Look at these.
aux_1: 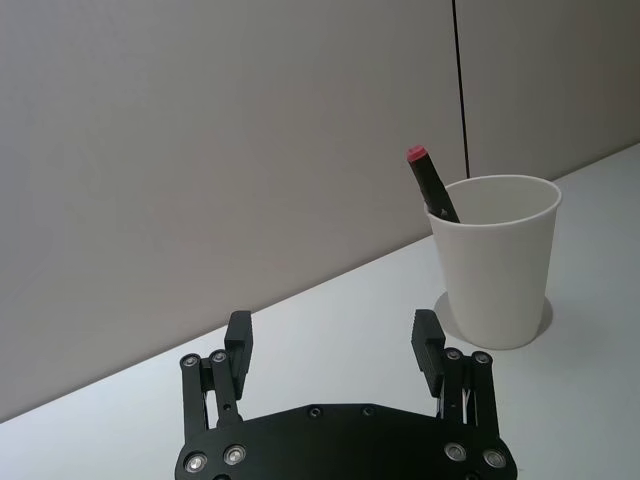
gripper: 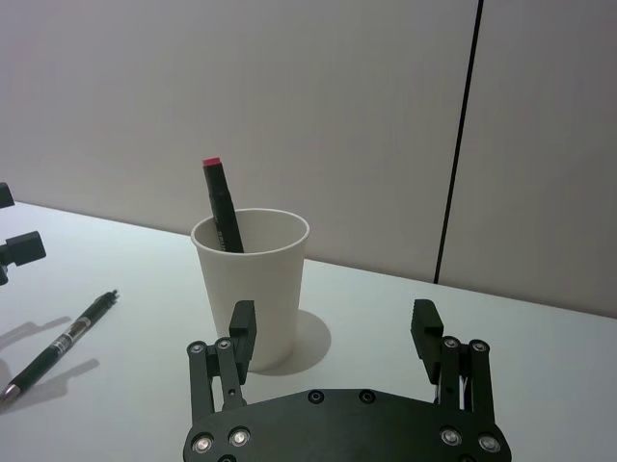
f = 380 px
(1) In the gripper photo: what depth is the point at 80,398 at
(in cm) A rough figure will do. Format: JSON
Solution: {"answer_cm": 27}
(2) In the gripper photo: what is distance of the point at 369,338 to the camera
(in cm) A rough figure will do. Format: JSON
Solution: {"answer_cm": 34}
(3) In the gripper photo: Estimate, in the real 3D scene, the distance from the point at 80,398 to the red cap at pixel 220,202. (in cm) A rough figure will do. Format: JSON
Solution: {"answer_cm": 18}
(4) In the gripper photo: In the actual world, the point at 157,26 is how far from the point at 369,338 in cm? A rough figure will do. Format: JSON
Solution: {"answer_cm": 42}
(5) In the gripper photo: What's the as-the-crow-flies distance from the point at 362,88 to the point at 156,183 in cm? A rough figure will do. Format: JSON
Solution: {"answer_cm": 32}
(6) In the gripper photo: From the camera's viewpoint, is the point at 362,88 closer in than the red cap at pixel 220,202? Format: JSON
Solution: {"answer": false}
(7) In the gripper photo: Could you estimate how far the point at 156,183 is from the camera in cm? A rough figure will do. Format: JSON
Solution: {"answer_cm": 53}
